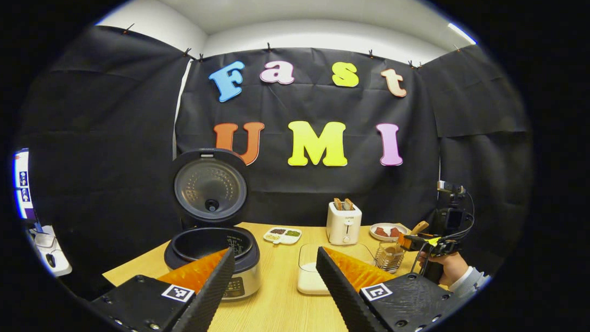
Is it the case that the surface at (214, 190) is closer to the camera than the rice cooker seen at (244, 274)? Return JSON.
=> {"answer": false}
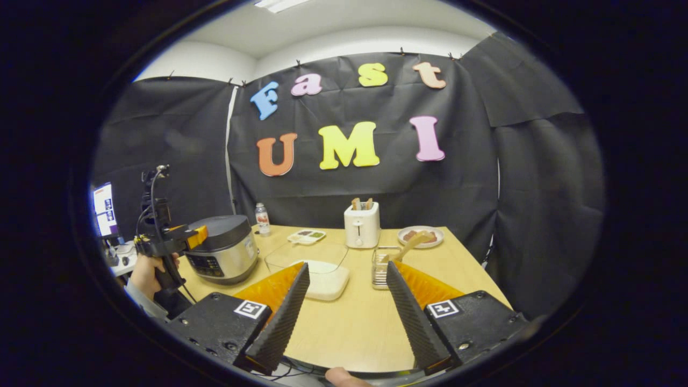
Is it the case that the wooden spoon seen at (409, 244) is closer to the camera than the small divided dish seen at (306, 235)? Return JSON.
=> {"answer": true}
